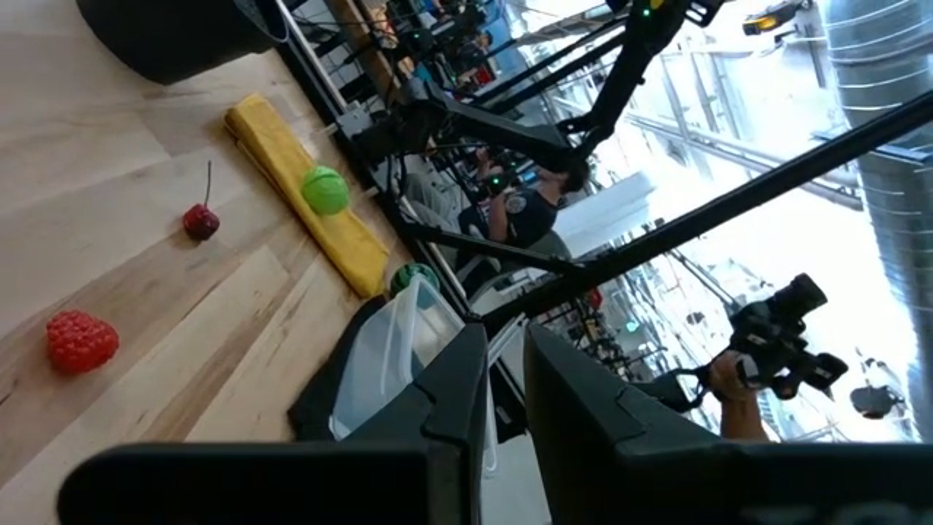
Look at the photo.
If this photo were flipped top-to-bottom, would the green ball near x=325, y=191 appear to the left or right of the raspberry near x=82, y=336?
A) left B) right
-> B) right
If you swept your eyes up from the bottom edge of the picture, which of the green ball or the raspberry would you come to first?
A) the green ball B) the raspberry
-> B) the raspberry
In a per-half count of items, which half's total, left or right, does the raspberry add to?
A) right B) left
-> B) left
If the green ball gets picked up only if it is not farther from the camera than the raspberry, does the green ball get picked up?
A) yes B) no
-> B) no
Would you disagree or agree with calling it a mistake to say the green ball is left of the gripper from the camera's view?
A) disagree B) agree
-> A) disagree
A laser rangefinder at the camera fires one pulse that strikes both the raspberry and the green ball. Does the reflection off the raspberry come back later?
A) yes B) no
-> B) no
